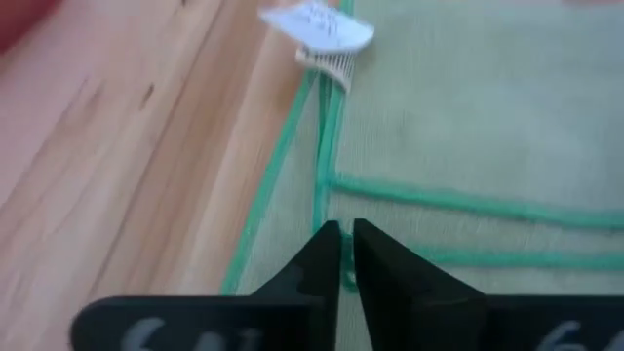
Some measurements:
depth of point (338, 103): 156 millimetres
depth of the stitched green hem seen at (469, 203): 132 millimetres
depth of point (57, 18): 190 millimetres
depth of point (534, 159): 143 millimetres
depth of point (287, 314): 35 millimetres
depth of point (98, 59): 174 millimetres
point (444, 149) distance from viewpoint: 146 millimetres
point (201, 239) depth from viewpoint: 129 millimetres
